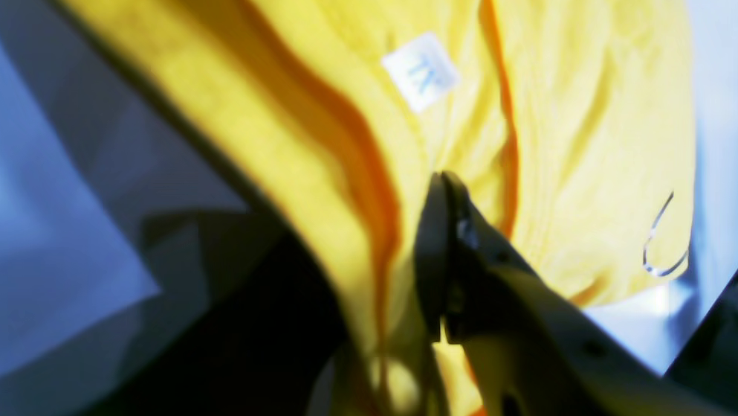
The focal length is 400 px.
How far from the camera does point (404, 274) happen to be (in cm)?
9.3

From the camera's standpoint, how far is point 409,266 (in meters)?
0.094

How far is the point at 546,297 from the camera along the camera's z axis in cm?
7.0

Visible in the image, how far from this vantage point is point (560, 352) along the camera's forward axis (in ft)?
0.185

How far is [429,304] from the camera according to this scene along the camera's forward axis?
0.310 feet

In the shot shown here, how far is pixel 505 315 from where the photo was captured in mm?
73

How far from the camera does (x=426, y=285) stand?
0.094m

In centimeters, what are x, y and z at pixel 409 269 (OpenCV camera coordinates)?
(0.9, 1.4, 9.4)

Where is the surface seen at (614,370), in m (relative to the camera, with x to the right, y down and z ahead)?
(0.034, 0.023, 0.054)

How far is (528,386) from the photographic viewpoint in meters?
0.066

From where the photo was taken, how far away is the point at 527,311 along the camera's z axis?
0.215 feet

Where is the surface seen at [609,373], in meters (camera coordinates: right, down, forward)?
(0.033, 0.023, 0.053)
